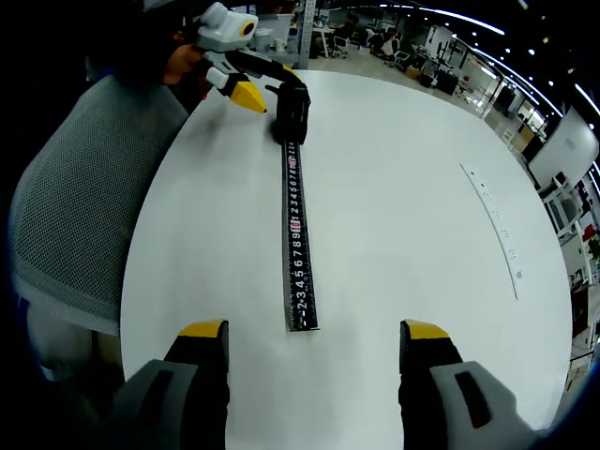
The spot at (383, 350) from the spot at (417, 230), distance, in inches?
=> 5.9
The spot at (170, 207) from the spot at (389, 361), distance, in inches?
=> 12.3
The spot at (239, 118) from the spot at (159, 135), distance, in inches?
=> 6.4
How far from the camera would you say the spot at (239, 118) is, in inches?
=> 12.4
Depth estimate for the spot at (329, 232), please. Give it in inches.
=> 8.5
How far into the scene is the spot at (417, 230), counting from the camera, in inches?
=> 8.9
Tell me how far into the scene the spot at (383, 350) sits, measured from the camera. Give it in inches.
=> 6.2
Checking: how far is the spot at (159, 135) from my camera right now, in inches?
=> 10.4
